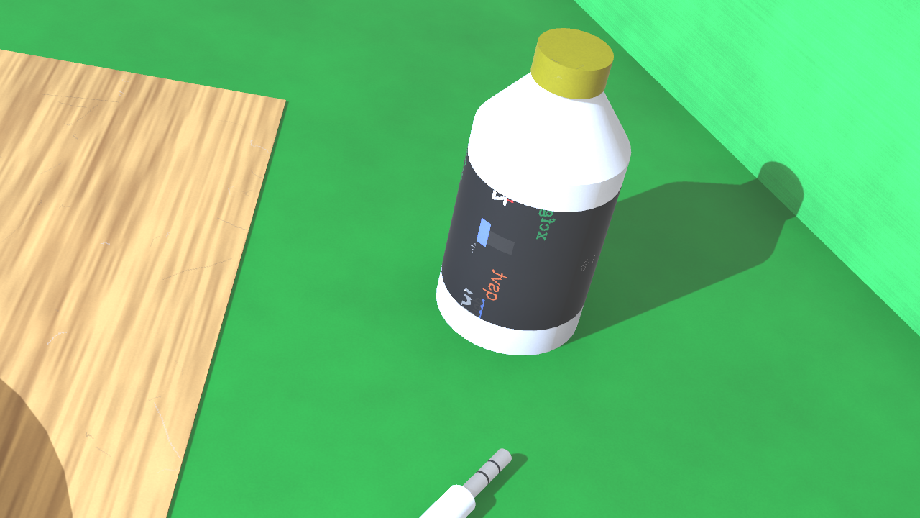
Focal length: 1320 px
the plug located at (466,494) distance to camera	0.489 m
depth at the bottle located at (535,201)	0.514 m
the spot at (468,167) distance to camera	0.534 m
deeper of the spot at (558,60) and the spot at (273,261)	The spot at (273,261)
